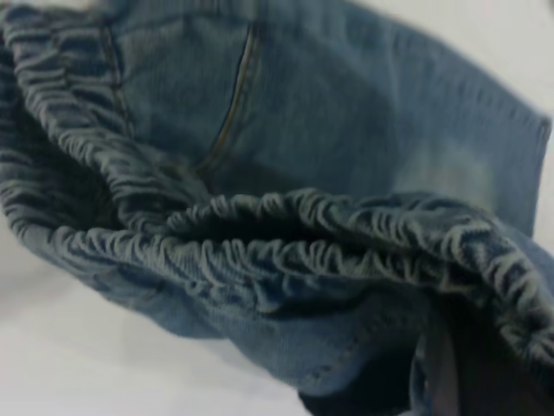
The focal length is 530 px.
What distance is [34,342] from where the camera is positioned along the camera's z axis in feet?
0.68

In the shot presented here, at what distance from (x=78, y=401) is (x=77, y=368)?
1.4 centimetres

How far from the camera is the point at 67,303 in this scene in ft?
0.71

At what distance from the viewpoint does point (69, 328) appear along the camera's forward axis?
0.710ft

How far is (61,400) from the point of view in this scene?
0.21 metres

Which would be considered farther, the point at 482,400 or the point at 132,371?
the point at 132,371

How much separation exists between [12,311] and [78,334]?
0.093 ft

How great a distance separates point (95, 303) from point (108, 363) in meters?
0.03

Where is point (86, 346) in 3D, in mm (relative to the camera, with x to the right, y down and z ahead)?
(-81, 55, 221)

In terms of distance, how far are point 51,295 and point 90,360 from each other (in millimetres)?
33

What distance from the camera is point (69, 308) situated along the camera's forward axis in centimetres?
21.6

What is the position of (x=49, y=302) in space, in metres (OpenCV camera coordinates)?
(-0.092, 0.035, 0.211)

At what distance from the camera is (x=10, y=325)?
0.659ft

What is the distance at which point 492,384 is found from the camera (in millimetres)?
89

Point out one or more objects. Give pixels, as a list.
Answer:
- gathered waistband (286, 251)

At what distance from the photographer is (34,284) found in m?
0.21

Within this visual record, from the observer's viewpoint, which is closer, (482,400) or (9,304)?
(482,400)
